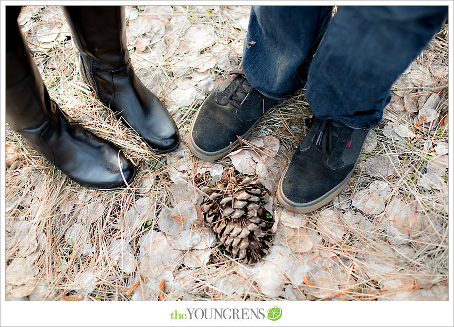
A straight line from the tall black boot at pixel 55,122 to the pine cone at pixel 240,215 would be 326 mm long.
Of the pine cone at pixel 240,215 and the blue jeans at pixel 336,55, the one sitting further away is the pine cone.
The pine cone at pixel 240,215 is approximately 100 mm in width.
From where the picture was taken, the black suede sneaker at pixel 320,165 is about 626 mm away.
